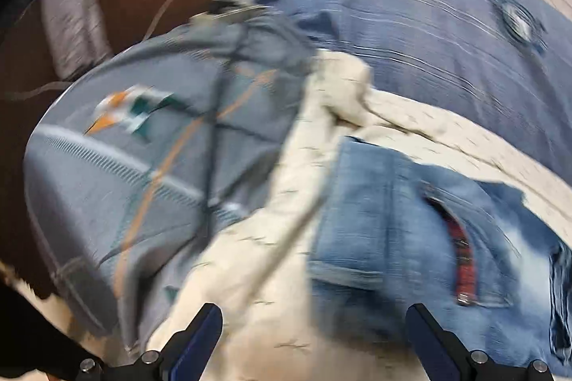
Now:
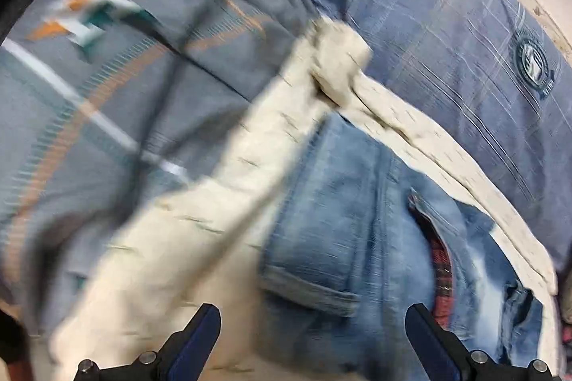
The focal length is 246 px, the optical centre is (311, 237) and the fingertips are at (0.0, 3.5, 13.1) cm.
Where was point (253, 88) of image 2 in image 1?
[281, 132]
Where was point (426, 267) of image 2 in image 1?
[445, 243]
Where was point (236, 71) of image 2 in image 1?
[263, 123]
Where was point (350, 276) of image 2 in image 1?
[373, 259]
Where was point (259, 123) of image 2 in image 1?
[292, 160]
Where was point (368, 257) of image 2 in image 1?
[387, 242]
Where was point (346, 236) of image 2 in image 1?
[366, 230]
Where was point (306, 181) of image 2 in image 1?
[331, 196]
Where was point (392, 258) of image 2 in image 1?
[408, 241]
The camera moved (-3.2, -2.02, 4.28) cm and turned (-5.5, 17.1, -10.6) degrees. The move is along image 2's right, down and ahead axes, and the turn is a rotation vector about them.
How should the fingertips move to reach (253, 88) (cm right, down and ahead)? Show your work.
Same point in image 1: (281, 132)
Lens distortion: too large to triangulate
Depth: about 18.8 cm
Right of the camera: about -5.2 cm
Down from the camera: about -13.4 cm
From the fingertips = (right, down, depth) - fingertips = (-5.2, -13.4, 18.8) - (0.0, 3.5, 13.1) = (-5.2, -16.9, 5.7) cm
Between the fingers? no
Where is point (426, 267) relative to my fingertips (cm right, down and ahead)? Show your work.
Same point in image 1: (445, 243)
Lens distortion: too large to triangulate
Depth: about 16.5 cm
Right of the camera: about 8.5 cm
Down from the camera: about 2.2 cm
From the fingertips = (right, down, depth) - fingertips = (8.5, 2.2, 16.5) - (0.0, 3.5, 13.1) = (8.5, -1.3, 3.4) cm
Between the fingers? no
